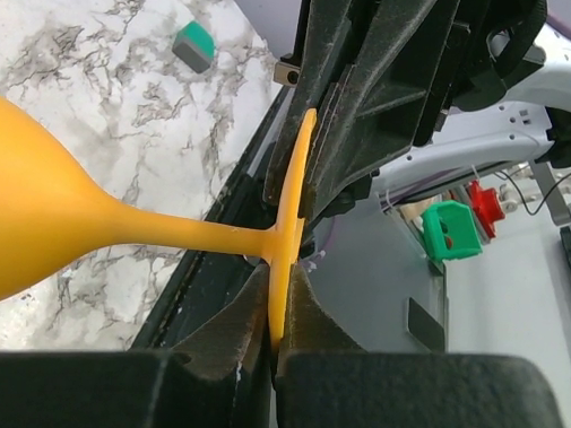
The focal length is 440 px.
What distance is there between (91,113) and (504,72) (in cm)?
33.6

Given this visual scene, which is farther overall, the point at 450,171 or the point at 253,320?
the point at 450,171

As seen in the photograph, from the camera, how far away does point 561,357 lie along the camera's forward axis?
2081 mm

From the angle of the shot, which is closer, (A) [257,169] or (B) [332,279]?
(A) [257,169]

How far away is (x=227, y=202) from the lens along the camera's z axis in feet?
1.669

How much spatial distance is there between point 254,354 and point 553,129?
1.545ft

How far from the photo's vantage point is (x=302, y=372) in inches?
1.33

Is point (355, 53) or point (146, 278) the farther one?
point (146, 278)

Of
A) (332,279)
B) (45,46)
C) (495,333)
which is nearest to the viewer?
(45,46)

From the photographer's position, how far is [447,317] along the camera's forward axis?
963 mm

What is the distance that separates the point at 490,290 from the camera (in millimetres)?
2530

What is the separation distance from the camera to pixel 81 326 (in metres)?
0.333

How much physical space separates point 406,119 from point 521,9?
0.380ft

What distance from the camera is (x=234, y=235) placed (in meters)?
0.121

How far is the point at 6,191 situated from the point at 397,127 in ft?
0.445

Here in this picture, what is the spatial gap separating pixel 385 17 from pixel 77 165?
100mm

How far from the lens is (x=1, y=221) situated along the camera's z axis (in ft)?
0.355

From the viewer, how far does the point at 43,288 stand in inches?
12.60

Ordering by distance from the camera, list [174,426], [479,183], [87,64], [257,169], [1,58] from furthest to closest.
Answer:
[479,183] > [257,169] > [87,64] > [1,58] > [174,426]

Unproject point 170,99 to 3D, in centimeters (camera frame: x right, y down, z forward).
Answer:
(-12.5, -12.4, 48.6)

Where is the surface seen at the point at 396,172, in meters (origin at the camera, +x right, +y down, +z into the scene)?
(0.115, -0.043, 0.455)

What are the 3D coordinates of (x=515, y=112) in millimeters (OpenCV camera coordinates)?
(241, -107, 454)

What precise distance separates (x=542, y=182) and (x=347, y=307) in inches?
15.97
